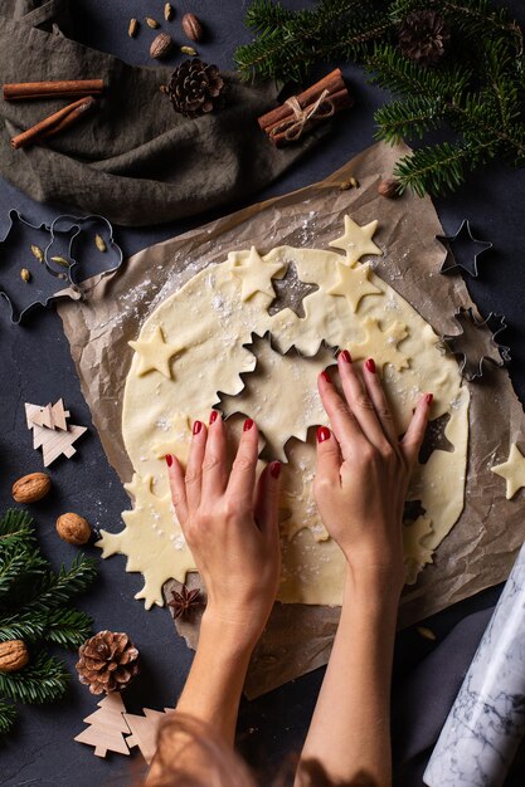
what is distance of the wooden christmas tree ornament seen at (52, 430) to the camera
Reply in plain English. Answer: The distance between the camera and the wooden christmas tree ornament seen at (52, 430) comes out to 109.1 centimeters.
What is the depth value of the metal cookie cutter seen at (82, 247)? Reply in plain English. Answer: Measured from the camera, the metal cookie cutter seen at (82, 247) is 109.1 centimeters away.
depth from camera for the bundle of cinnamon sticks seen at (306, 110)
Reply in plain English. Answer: The depth of the bundle of cinnamon sticks seen at (306, 110) is 106.3 centimeters.
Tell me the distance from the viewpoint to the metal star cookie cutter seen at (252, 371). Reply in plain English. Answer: From the lens, the metal star cookie cutter seen at (252, 371) is about 107.3 centimeters away.
